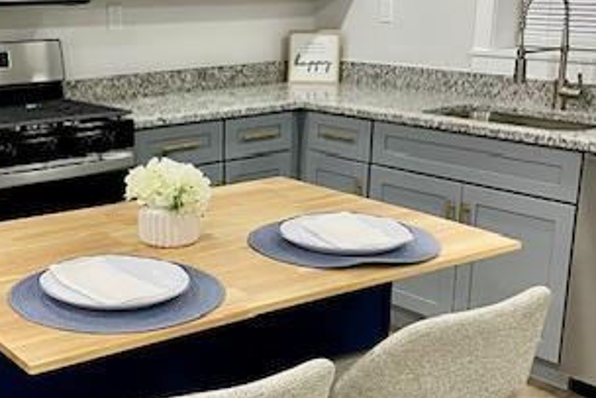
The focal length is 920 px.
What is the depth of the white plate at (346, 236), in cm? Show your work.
Edge pixels: (280, 234), (412, 234)
Physical size: about 27.7 cm
Size in pixels = 412 - 280 = 132 px
Depth = focal length * physical size / size in pixels = 920 * 27.7 / 132 = 193.1 cm
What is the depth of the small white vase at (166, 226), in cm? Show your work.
Edge pixels: (137, 227), (201, 229)
Physical size: about 13.5 cm
Size in pixels = sqrt((201 - 137)^2 + (229 - 227)^2) = 64 px
Depth = focal length * physical size / size in pixels = 920 * 13.5 / 64 = 194.1 cm
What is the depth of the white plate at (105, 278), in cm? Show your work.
Edge pixels: (39, 282), (189, 282)
Physical size: about 27.6 cm
Size in pixels = 189 - 39 = 150 px
Depth = focal length * physical size / size in pixels = 920 * 27.6 / 150 = 169.3 cm
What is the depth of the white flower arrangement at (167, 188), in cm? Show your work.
Edge pixels: (124, 180), (211, 190)
Physical size: about 17.8 cm
Size in pixels = sqrt((211 - 124)^2 + (190 - 180)^2) = 88 px
Depth = focal length * physical size / size in pixels = 920 * 17.8 / 88 = 186.1 cm
